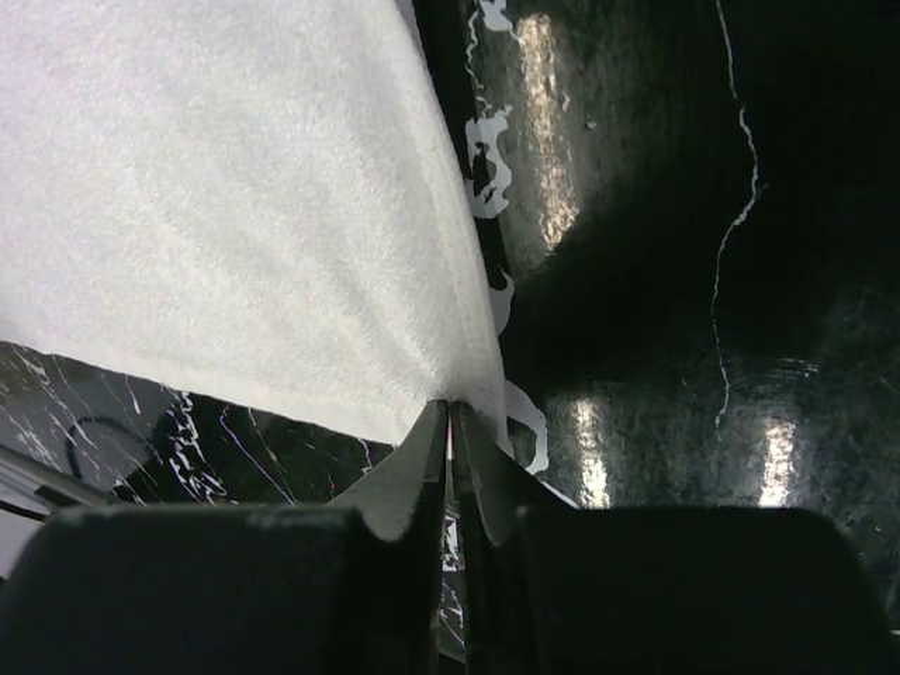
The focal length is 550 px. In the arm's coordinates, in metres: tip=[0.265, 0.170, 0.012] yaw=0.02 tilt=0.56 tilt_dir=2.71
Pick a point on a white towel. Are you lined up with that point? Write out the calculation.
White towel: pixel (239, 225)
Going straight down, the gripper lands at: (454, 408)
Error right in the picture ~ -0.060 m
Error up in the picture ~ 0.043 m
Picture right, in the arm's axes = (cos(yaw), sin(yaw)) = (cos(0.02), sin(0.02)) = (1.000, 0.020)
Picture up, in the arm's axes = (-sin(yaw), cos(yaw)) = (-0.020, 1.000)
Move = error right * picture right + error up * picture up = -0.060 * (1.000, 0.020) + 0.043 * (-0.020, 1.000) = (-0.061, 0.042) m
New position = tip + move = (0.265, 0.170) + (-0.061, 0.042) = (0.204, 0.212) m
Length of the move = sqrt((-0.061)**2 + 0.042**2) = 0.074 m
Lined up (within 0.02 m)? 0.074 >= 0.02, so no
